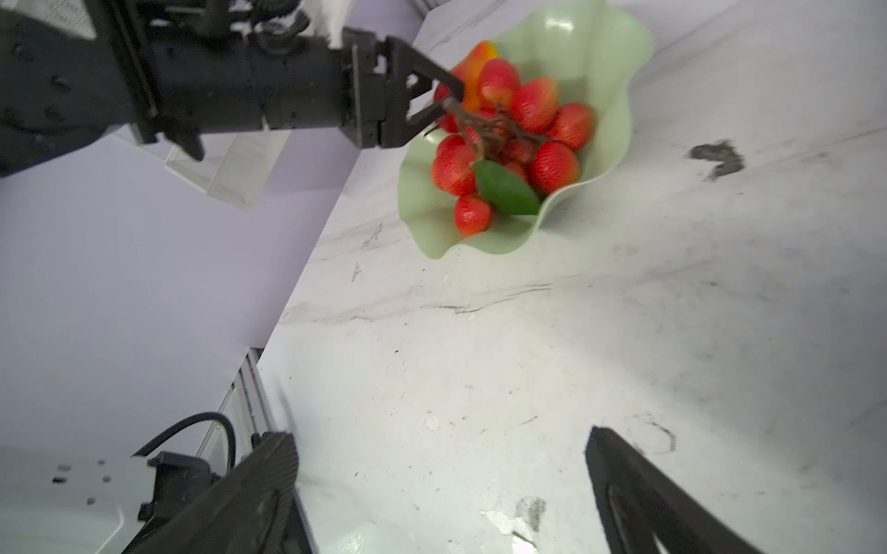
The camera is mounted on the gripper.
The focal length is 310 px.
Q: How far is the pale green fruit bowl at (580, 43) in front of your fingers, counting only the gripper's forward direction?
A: About 0.239 meters along the axis.
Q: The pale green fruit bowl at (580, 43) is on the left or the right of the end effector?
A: Should be right.
